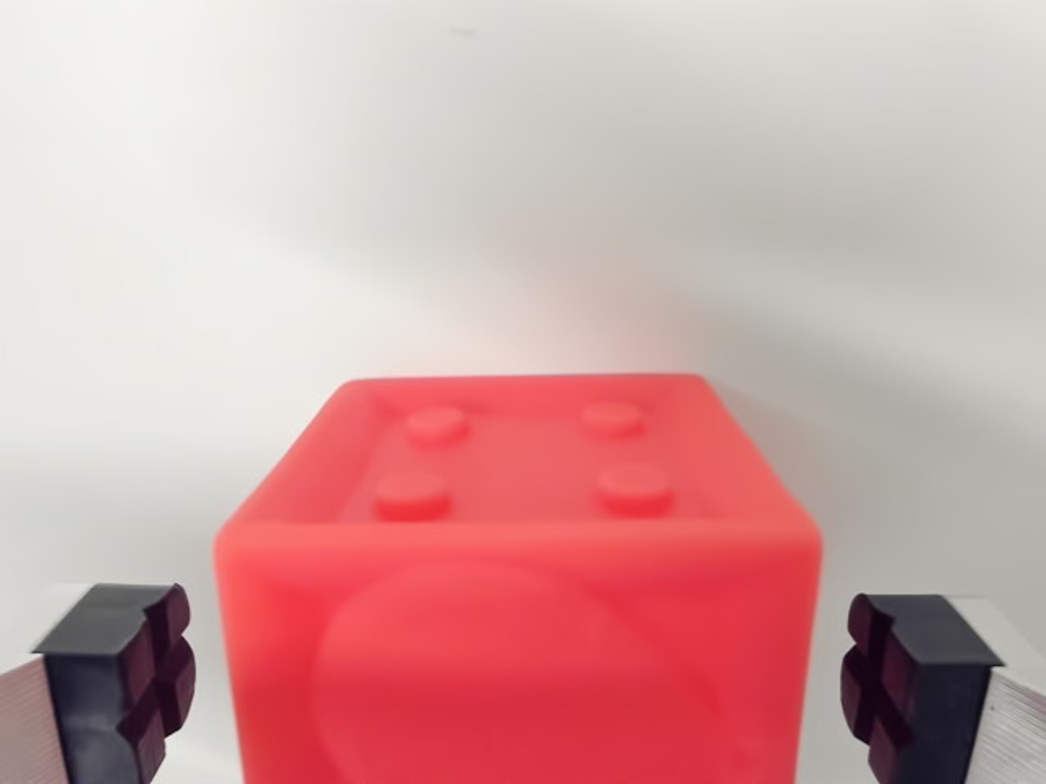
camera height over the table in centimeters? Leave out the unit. 11.6
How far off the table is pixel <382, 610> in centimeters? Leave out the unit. 5.0
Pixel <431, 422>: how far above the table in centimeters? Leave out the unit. 2.3
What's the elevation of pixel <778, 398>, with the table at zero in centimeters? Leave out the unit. 0.0
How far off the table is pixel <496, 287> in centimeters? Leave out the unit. 0.0
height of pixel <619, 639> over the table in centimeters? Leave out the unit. 5.0
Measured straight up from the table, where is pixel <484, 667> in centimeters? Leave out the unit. 5.0
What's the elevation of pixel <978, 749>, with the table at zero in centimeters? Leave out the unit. 4.3
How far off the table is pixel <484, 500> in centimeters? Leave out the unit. 4.1
